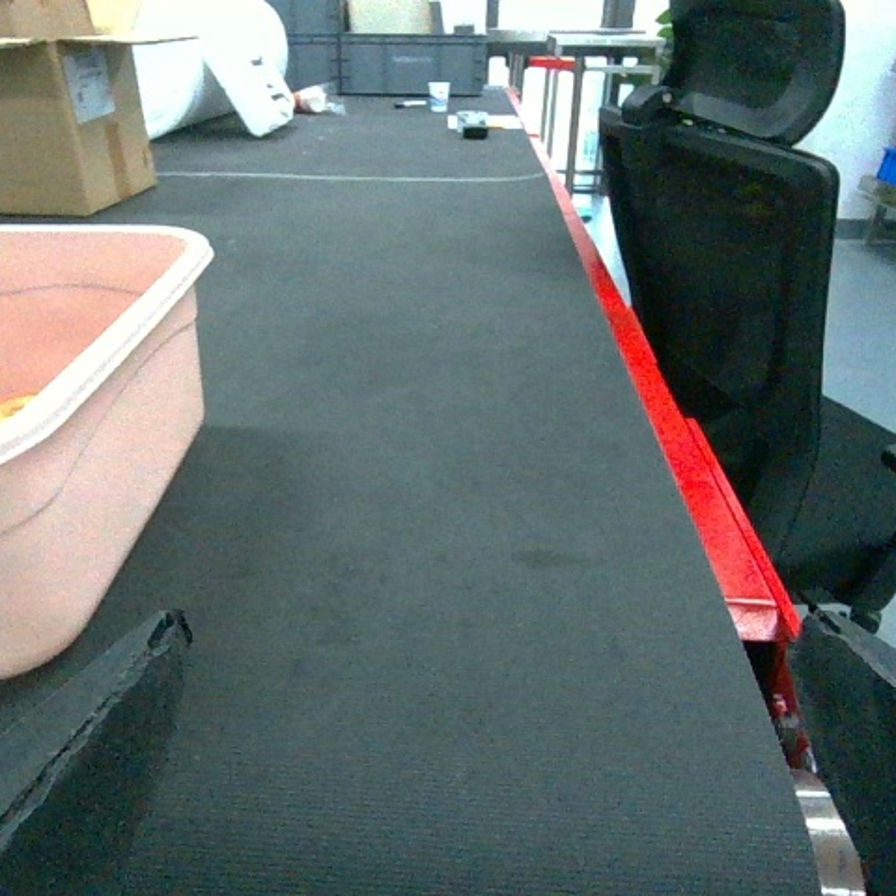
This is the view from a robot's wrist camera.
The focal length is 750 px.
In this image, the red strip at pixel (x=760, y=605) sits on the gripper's right.
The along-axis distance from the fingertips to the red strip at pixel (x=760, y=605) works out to 0.25 meters.
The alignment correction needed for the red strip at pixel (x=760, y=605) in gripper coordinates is 0.18 meters right and 0.21 meters down.
